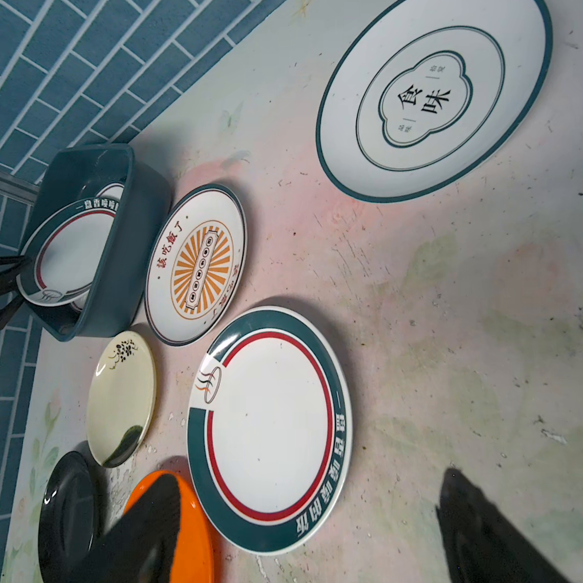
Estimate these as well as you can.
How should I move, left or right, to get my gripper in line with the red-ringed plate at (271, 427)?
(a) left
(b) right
a
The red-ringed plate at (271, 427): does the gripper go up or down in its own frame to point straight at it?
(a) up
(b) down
b
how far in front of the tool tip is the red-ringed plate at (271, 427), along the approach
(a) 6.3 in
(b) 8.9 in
a
